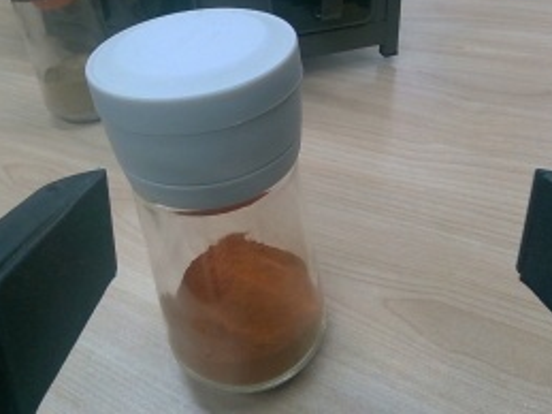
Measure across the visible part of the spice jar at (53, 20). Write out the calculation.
Physical size ≈ 5.2 cm
Edges: (24, 32), (93, 5)
Size in the image = √((93 − 24)² + (32 − 5)²) = 74 px
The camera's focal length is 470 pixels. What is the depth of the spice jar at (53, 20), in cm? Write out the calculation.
Depth = focal length × physical size / size in the image = 470 × 5.2 / 74 = 33.0 cm
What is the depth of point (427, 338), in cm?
20.3
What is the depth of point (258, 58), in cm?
12.4
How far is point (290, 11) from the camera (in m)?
0.360
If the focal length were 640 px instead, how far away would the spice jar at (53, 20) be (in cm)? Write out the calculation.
Depth = focal length × physical size / size in the image = 640 × 5.2 / 74 = 45.0 cm
